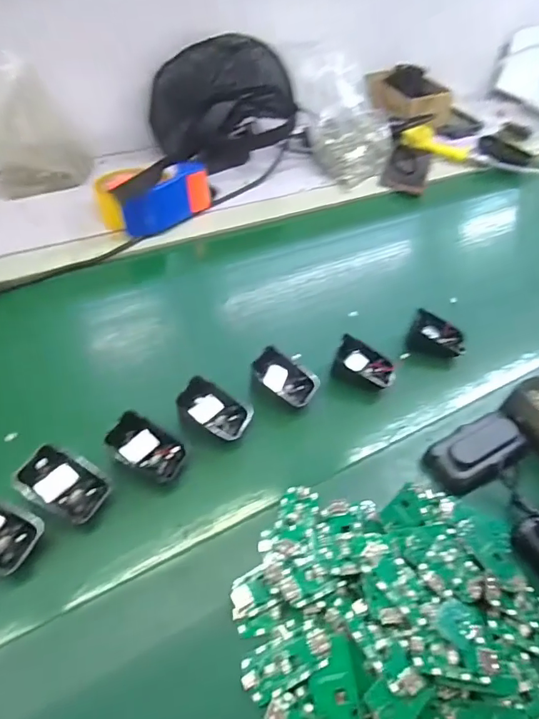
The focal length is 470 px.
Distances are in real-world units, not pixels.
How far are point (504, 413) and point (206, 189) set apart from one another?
0.506 metres

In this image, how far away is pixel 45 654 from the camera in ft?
1.073

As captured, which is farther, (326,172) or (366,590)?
(326,172)

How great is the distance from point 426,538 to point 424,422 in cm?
15.3

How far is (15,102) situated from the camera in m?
0.650

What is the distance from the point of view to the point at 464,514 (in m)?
0.418

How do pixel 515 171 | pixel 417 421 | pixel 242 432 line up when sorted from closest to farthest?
pixel 242 432 → pixel 417 421 → pixel 515 171

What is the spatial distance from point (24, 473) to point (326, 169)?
0.702 metres

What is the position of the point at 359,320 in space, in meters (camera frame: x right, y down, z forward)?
(0.116, -0.050, 0.604)

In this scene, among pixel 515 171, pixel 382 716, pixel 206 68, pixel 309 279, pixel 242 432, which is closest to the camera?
pixel 382 716

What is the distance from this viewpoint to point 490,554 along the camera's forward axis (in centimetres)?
39.4

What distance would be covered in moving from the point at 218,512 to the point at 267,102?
69.7 cm

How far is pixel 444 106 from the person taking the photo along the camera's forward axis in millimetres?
1001

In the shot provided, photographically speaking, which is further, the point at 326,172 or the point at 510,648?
the point at 326,172

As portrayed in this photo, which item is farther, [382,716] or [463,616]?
[463,616]

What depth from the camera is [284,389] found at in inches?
19.22

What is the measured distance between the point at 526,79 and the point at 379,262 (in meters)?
0.878

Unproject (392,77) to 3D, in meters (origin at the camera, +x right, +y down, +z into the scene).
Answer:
(0.256, -0.588, 0.976)

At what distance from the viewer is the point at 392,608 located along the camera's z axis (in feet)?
1.137

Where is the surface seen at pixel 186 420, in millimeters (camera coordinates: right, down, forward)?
(-79, 58, 450)

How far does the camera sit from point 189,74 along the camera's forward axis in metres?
0.783

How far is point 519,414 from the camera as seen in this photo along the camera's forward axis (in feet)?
1.568

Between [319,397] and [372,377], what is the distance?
0.062 m
